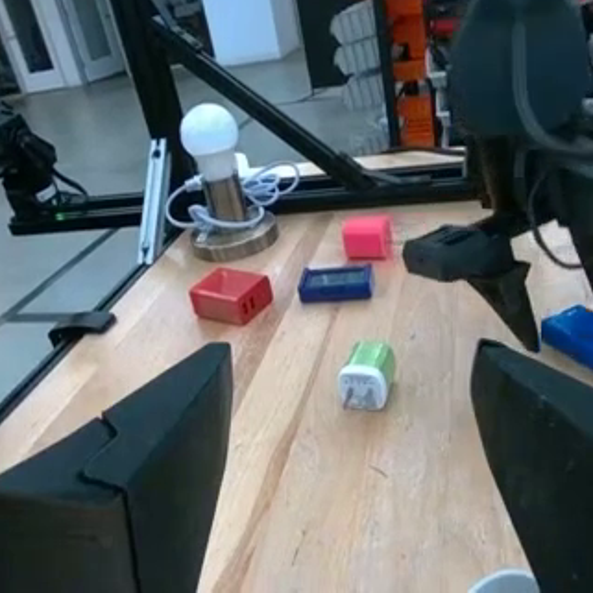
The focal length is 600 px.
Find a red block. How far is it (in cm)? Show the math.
Pixel: (229, 294)
Opposite edges: (191, 288), (269, 303)
Apparent size = √((269 - 191)² + (303 - 288)²) = 79 px
Real size ≈ 6.8 cm
Distance = focal length · real size / apparent size = 600 · 6.8 / 79 = 51.6 cm
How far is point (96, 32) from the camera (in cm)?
514.9
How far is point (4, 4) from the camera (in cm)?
497.7
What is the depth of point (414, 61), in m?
2.50
